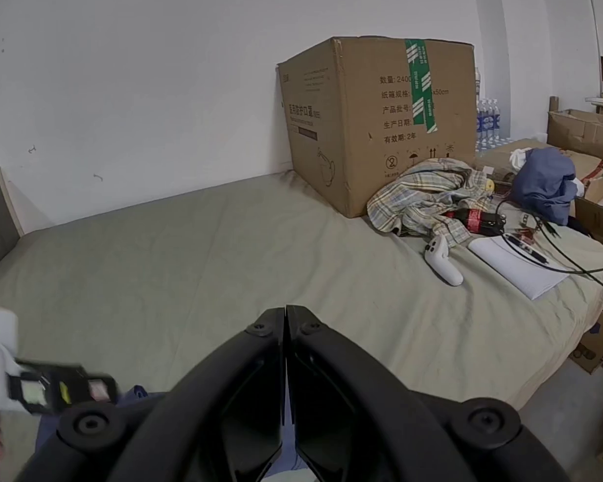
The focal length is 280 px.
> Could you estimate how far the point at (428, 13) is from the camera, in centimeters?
It's 109.7 cm away.
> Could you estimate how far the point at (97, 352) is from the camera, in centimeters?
It's 41.8 cm away.
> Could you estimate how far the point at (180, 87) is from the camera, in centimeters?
It's 96.9 cm away.
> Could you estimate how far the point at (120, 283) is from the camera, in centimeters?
It's 60.6 cm away.
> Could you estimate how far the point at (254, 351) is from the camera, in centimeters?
It's 8.1 cm away.
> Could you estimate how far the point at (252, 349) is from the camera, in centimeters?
It's 8.2 cm away.
